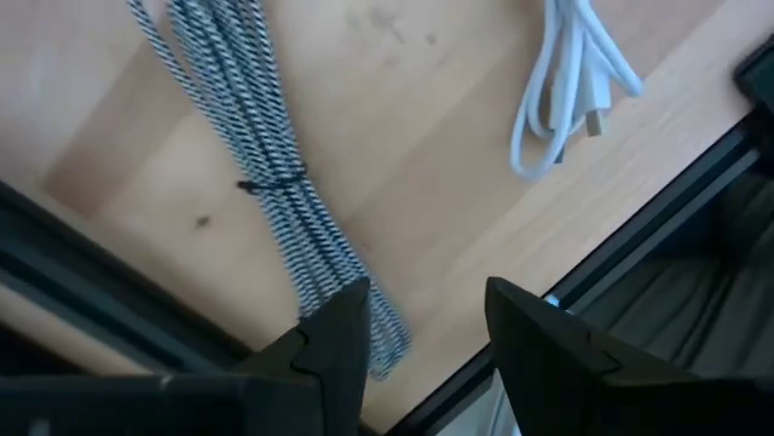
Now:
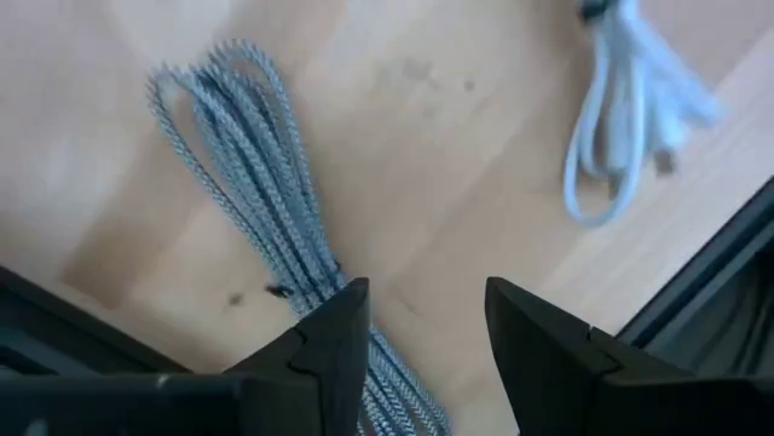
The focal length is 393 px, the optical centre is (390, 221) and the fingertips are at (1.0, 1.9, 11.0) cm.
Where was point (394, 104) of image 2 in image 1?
[365, 53]
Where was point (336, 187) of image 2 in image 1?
[312, 119]
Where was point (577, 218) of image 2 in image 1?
[518, 172]
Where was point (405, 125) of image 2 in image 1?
[372, 71]
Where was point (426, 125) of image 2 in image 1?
[392, 74]
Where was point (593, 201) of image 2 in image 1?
[534, 158]
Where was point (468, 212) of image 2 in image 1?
[426, 156]
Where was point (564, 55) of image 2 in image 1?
[520, 19]
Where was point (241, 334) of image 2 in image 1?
[208, 252]
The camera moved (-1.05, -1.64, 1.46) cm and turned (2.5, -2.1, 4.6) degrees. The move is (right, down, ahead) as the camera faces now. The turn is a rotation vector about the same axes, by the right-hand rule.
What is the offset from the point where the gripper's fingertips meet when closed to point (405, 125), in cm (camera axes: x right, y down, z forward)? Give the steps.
Same point in image 1: (372, 71)
Lens distortion: small
Corrected for the turn = (372, 71) rotated by (-2.5, 2.1, -4.6) degrees = (375, 92)
Parallax in y = 92 - 125 = -33 px
Pixels from centre = 92 - 221 = -129 px
Depth = (focal length * move down - pixels from centre * move ahead) / parallax = (393 * (-1.64) - (-129) * 1.46) / (-33) = (-644.52 - (-188.34)) / (-33) = -456.18 / (-33) = 13.8 cm
Right of the camera = (x - centre x) * depth / focal length = (405 - 390) * 13.8 / 393 = 0.5 cm
Down from the camera = (y - centre y) * depth / focal length = (125 - 221) * 13.8 / 393 = -3.4 cm
Offset = (right, down, depth) - fingertips = (0.5, -3.4, 13.8) - (1.0, 1.9, 11.0) = (-0.5, -5.3, 2.8) cm
Would the fingertips close on that exact spot? no
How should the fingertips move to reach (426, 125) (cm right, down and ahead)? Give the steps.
Same point in image 1: (392, 74)
Lens distortion: small
Corrected for the turn = (392, 74) rotated by (-2.5, 2.1, -4.6) degrees = (395, 93)
Parallax in y = 93 - 125 = -32 px
Pixels from centre = 93 - 221 = -128 px
Depth = (focal length * move down - pixels from centre * move ahead) / parallax = (393 * (-1.64) - (-128) * 1.46) / (-32) = (-644.52 - (-186.88)) / (-32) = -457.64 / (-32) = 14.3 cm
Right of the camera = (x - centre x) * depth / focal length = (426 - 390) * 14.3 / 393 = 1.3 cm
Down from the camera = (y - centre y) * depth / focal length = (125 - 221) * 14.3 / 393 = -3.5 cm
Offset = (right, down, depth) - fingertips = (1.3, -3.5, 14.3) - (1.0, 1.9, 11.0) = (0.3, -5.4, 3.3) cm
Would the fingertips close on that exact spot? no
